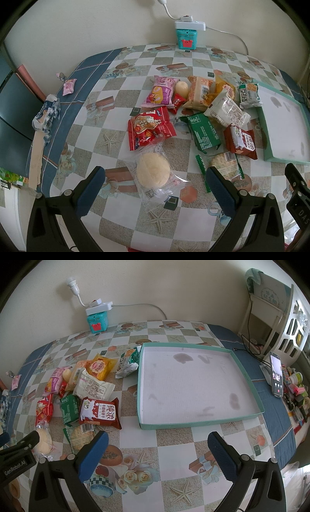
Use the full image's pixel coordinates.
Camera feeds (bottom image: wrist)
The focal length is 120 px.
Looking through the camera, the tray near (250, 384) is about 25.5 cm away.
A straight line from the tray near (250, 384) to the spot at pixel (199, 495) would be 29.7 cm long.
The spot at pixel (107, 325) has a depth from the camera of 43.6 cm.
